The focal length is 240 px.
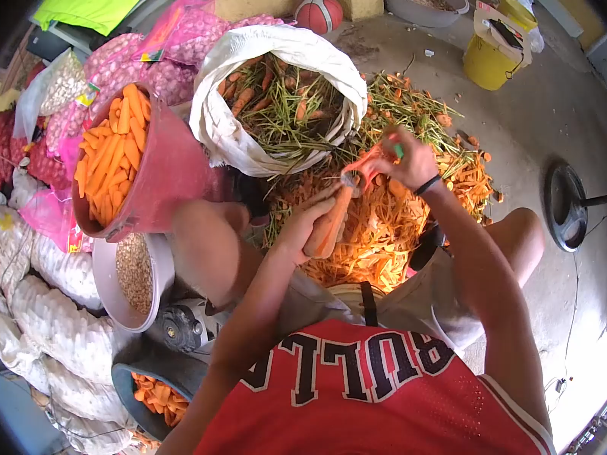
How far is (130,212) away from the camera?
1.420 ft

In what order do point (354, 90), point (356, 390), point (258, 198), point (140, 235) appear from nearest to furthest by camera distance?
1. point (356, 390)
2. point (354, 90)
3. point (258, 198)
4. point (140, 235)

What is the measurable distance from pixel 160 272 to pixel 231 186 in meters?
0.450

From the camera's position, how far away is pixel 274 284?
0.366 m

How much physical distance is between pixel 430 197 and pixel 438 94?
0.866m

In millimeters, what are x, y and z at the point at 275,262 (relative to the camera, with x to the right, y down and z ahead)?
(-45, 55, 366)

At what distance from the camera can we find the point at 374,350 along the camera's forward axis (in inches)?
10.83

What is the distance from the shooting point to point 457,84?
0.828 meters

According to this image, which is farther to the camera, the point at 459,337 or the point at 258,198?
the point at 258,198

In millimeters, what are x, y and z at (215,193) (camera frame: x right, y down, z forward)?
(-300, -118, 755)

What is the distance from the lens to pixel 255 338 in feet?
1.094

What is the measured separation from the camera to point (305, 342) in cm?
31.3

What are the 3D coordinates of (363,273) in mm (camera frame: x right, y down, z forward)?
(178, 138, 675)

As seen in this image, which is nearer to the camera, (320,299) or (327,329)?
(327,329)

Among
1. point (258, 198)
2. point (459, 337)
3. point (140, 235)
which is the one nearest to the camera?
point (459, 337)

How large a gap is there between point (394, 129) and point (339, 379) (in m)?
0.386

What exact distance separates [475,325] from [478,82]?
1259 millimetres

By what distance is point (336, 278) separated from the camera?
0.702 m

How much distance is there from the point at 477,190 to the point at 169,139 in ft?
3.485

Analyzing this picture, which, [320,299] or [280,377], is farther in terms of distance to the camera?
[320,299]

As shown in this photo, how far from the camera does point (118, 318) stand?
2.800 ft

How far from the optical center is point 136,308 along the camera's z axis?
950mm

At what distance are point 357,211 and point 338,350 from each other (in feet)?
1.201
